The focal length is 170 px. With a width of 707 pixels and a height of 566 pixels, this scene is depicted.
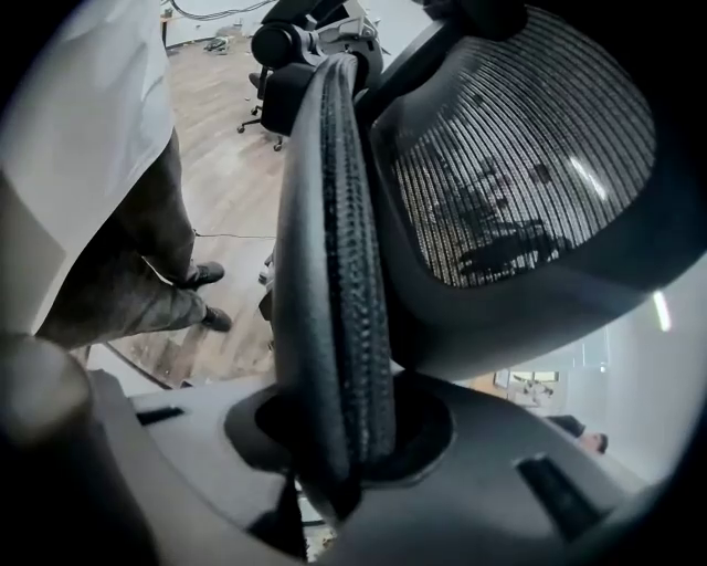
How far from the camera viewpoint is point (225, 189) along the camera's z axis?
0.916 metres

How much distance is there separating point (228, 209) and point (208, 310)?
0.666 meters

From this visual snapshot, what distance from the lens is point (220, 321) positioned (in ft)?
2.423

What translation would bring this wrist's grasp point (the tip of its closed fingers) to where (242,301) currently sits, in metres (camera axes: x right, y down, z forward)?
(-0.596, 0.057, 0.759)

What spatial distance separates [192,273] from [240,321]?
360 mm

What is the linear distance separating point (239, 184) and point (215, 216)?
0.306m

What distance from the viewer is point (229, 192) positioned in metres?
0.925

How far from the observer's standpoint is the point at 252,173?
3.380 ft

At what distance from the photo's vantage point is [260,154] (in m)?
1.085

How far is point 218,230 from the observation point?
859mm

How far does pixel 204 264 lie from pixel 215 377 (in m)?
0.599

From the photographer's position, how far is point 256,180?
1039mm

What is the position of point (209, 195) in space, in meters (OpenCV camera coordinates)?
(-0.928, -0.587, 0.854)

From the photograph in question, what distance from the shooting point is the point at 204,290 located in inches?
30.32

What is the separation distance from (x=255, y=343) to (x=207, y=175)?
121.6 cm

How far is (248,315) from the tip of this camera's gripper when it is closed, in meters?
0.952

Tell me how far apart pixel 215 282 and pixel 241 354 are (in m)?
0.433

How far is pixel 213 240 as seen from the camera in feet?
2.751

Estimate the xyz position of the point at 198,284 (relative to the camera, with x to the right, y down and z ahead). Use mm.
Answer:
(-820, 14, 737)

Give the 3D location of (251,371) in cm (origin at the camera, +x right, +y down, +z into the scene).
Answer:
(-54.0, 50.7, 79.6)
